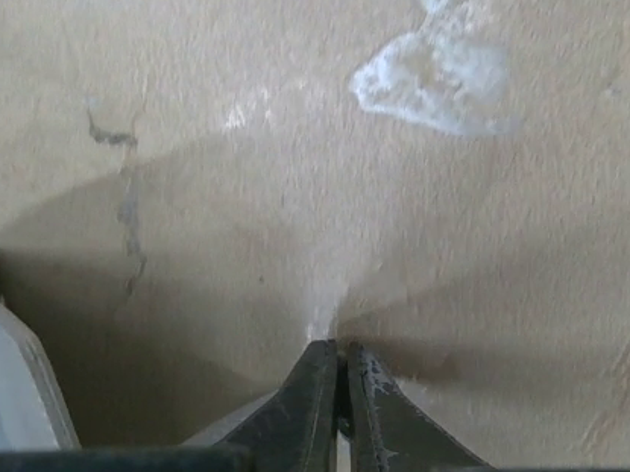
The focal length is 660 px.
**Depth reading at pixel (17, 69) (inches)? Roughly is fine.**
6 inches

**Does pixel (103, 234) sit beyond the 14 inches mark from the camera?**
No

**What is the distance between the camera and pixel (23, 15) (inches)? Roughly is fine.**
6 inches

